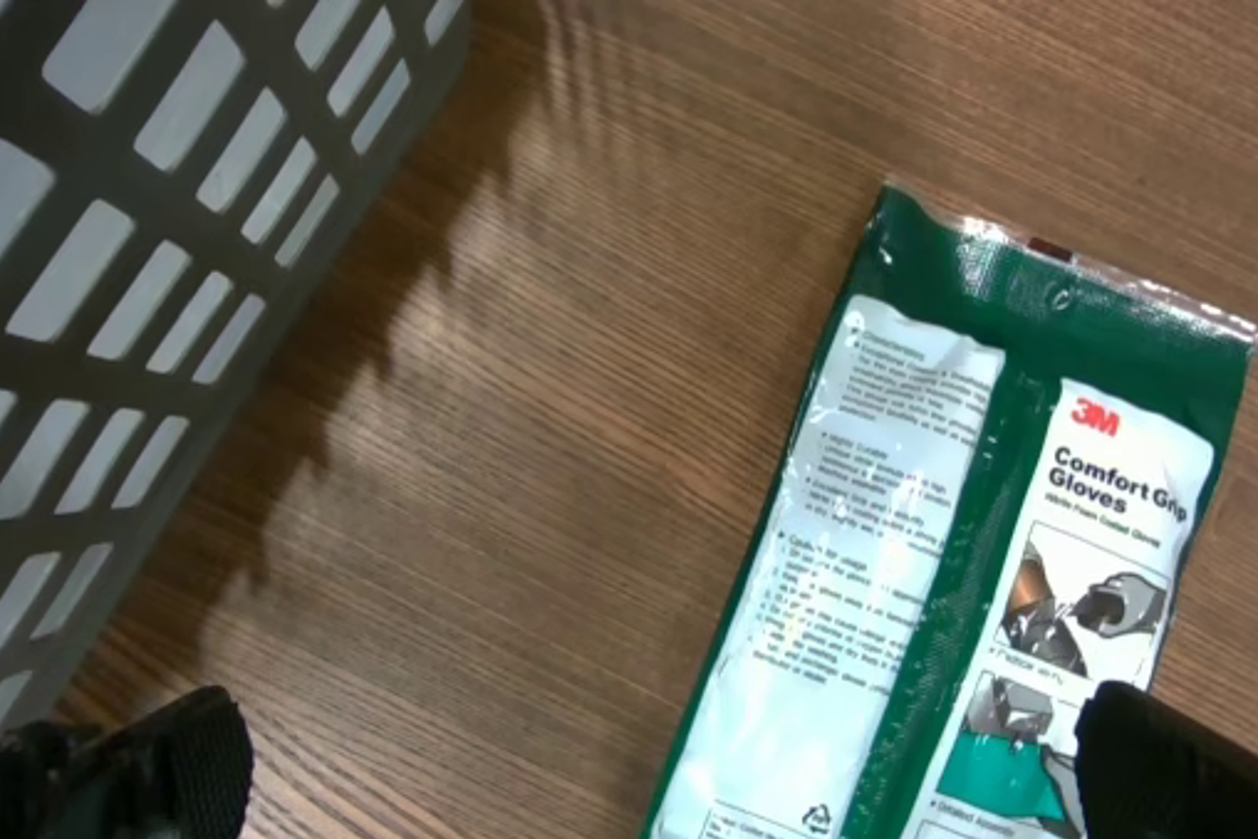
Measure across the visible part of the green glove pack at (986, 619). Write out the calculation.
True size ≈ 12.9 cm
Edges: (754, 535), (1150, 679)
Apparent size = sqrt((1150 - 754)^2 + (679 - 535)^2) = 421 px
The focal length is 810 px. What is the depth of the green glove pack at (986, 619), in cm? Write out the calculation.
Distance = focal length * true size / apparent size = 810 * 12.9 / 421 = 24.8 cm
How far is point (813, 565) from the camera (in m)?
0.24
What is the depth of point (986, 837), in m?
0.24
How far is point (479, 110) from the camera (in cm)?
26.6
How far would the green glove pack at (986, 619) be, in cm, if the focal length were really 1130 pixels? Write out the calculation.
Distance = focal length * true size / apparent size = 1130 * 12.9 / 421 = 34.6 cm
